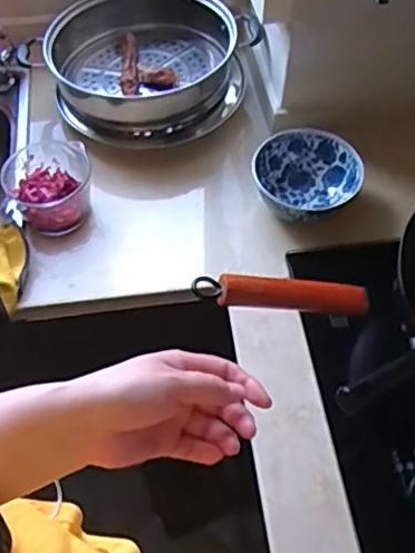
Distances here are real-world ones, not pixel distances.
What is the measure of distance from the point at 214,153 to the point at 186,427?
0.57 m

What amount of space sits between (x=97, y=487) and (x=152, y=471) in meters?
0.11

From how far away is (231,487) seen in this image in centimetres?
132.6

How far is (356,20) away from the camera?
0.82m

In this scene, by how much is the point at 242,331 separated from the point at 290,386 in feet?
0.29

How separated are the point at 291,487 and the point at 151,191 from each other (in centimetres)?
50.0

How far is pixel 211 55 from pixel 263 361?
0.52m

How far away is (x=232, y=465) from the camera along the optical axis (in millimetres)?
1325

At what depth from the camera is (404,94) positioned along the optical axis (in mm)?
948

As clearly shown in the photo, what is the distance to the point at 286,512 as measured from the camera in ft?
2.20

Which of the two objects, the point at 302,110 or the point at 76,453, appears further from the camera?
the point at 302,110

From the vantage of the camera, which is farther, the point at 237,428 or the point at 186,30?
the point at 186,30

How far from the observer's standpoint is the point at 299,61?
85.5cm

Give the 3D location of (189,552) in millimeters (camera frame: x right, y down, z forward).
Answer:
(-38, 549, 1304)

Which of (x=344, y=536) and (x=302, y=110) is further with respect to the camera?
(x=302, y=110)

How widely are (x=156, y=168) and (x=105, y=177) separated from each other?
79 millimetres

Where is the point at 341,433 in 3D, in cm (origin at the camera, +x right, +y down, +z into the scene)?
(17.7, 20.5, 85.3)

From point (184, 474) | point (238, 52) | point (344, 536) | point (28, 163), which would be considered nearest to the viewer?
point (344, 536)

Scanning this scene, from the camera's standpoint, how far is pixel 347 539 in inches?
25.69

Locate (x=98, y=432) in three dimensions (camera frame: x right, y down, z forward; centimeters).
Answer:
(-7.2, 10.2, 42.1)

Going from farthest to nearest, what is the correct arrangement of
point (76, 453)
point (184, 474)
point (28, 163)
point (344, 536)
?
1. point (184, 474)
2. point (28, 163)
3. point (344, 536)
4. point (76, 453)

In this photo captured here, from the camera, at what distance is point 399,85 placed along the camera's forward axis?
0.94 m

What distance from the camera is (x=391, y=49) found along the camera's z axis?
2.888 ft
